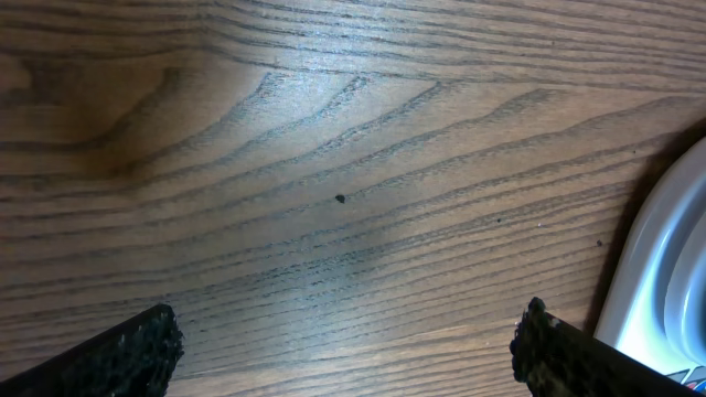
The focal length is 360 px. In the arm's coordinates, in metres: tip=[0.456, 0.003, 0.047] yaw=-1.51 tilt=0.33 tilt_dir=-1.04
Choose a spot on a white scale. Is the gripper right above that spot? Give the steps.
White scale: at (653, 314)
Going straight down, the gripper lands at: (313, 243)
Offset right in the image ≈ 0.189 m
Offset up in the image ≈ -0.060 m
Image right, in the arm's axes = (cos(yaw), sin(yaw)) = (cos(-1.51), sin(-1.51)) = (0.061, -0.998)
Image up, in the arm's axes = (-sin(yaw), cos(yaw)) = (0.998, 0.061)
Move = offset right × image right + offset up × image up = 0.189 × (0.061, -0.998) + (-0.060) × (0.998, 0.061) = (-0.048, -0.192) m
Target = tip + move = (0.456, 0.003) + (-0.048, -0.192) = (0.408, -0.189) m
Length of the move = √((-0.048)² + (-0.192)²) = 0.198 m
Lined up (within 0.02 m)? 0.198 ≥ 0.02, so no
